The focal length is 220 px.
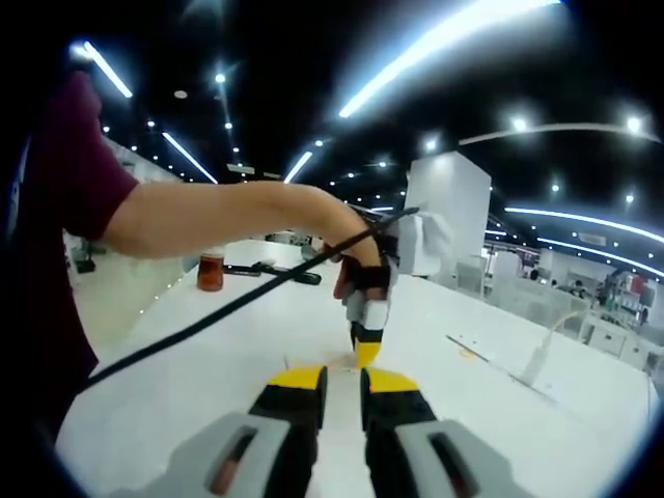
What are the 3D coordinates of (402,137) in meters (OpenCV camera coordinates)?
(0.972, -2.011, 2.946)

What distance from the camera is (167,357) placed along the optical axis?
0.563 feet

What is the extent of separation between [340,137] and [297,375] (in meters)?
3.888

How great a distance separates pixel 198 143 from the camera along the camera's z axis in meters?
3.413

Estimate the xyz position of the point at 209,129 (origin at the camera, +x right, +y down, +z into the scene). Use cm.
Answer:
(-242.3, -249.5, 291.2)

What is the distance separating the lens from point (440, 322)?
1.613ft

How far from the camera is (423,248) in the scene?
0.194 meters

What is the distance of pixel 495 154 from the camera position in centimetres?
242.0

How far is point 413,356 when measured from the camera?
30.9cm

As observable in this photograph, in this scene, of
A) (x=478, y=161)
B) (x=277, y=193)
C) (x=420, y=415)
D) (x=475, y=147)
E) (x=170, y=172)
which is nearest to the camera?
(x=420, y=415)

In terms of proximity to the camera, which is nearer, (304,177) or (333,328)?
(333,328)

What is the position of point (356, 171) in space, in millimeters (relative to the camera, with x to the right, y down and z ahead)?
(356, -2088, 4607)

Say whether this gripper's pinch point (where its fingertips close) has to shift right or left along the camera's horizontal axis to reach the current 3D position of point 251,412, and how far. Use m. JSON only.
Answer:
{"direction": "left", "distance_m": 0.046}

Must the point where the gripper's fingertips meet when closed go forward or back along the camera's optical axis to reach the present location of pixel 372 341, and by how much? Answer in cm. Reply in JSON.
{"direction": "forward", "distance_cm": 10.6}

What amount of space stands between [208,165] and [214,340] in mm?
5811

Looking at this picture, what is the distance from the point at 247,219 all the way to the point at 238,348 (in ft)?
0.541

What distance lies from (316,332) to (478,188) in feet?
11.932

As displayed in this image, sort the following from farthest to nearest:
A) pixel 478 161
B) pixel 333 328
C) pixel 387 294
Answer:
pixel 478 161 > pixel 333 328 > pixel 387 294

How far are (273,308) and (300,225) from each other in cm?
24.5

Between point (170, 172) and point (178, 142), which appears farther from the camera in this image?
point (170, 172)

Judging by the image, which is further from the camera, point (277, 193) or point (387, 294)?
point (387, 294)

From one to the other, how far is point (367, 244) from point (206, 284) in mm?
356

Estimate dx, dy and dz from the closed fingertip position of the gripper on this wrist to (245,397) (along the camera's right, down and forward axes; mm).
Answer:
(-101, 70, 36)

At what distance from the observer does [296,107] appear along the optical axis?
99.09 inches

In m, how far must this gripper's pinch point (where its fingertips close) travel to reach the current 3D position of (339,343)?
0.201

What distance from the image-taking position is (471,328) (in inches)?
18.54

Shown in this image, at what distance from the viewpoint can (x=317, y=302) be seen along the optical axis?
489 mm
